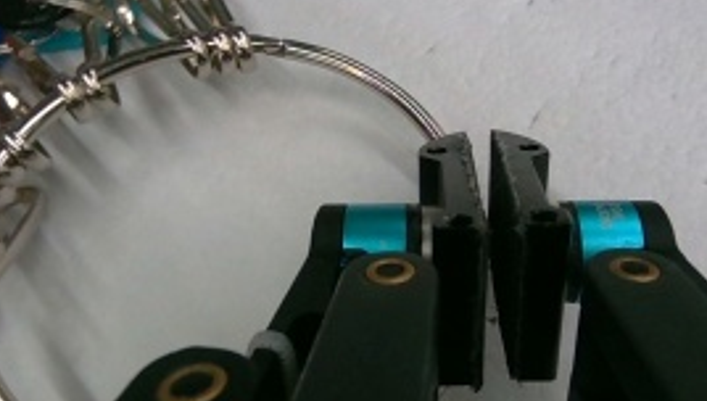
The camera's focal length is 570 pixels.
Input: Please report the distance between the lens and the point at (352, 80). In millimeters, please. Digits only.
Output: 129
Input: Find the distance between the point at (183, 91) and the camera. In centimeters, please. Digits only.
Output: 13.4
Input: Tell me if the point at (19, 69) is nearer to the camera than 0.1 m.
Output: No
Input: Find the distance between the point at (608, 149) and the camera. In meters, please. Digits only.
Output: 0.113
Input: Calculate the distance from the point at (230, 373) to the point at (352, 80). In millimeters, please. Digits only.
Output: 83
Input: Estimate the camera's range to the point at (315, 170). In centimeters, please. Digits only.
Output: 12.1
